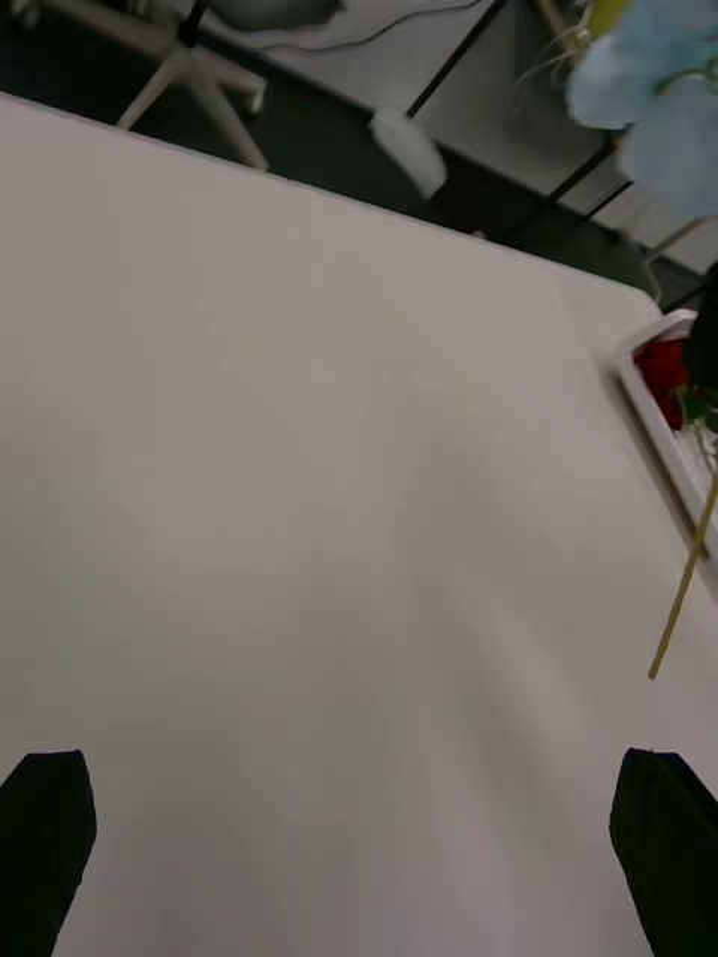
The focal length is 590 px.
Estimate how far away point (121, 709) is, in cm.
29.6
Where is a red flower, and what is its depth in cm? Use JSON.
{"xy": [661, 367], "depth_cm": 80.7}
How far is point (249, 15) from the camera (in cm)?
123.2
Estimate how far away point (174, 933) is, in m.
0.271
